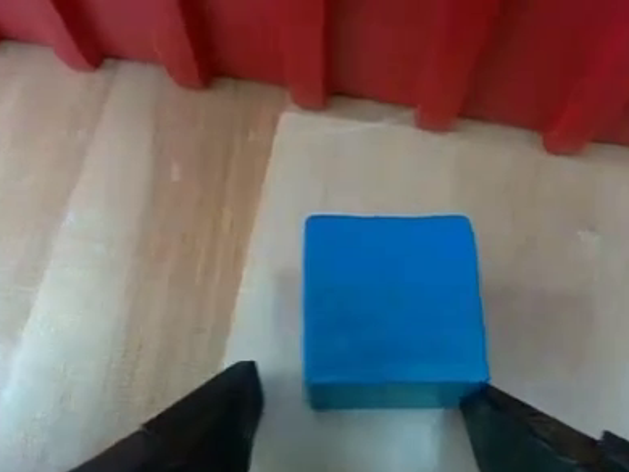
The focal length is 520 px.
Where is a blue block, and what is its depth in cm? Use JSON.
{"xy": [394, 306], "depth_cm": 9.2}
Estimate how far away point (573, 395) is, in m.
0.109
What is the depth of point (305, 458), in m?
0.107
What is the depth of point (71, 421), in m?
0.111
